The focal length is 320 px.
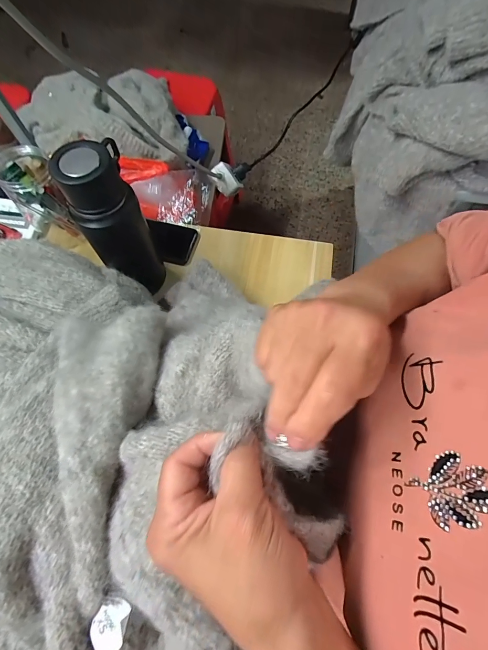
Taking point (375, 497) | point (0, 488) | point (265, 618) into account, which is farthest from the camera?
point (0, 488)

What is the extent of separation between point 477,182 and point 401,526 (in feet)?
1.81

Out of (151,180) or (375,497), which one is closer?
(375,497)

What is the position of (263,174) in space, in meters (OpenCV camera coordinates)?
(0.094, -0.724, 1.534)

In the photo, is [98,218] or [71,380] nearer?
[71,380]

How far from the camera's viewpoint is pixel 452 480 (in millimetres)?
174

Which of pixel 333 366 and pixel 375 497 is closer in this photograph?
pixel 333 366

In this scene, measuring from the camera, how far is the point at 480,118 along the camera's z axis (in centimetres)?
44.0

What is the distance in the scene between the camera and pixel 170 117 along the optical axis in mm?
753

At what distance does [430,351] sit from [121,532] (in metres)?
0.25

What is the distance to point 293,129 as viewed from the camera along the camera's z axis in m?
1.65

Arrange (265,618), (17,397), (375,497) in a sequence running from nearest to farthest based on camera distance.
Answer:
(265,618), (375,497), (17,397)

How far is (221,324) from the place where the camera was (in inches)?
12.54

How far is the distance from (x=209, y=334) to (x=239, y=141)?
1.60 meters

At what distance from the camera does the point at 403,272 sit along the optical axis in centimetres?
25.8

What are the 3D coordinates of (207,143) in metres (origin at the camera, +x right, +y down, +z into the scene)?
(-0.102, -0.499, 0.881)

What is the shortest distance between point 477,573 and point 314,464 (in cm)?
8.6

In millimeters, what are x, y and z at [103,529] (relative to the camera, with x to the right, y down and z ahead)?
(-108, 156, 244)

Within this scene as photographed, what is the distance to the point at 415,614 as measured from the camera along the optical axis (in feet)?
0.52

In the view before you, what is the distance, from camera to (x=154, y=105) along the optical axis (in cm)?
76.9

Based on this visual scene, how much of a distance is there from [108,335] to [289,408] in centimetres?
22.3

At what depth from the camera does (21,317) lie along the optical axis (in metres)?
0.38

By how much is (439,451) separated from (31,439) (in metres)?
0.31
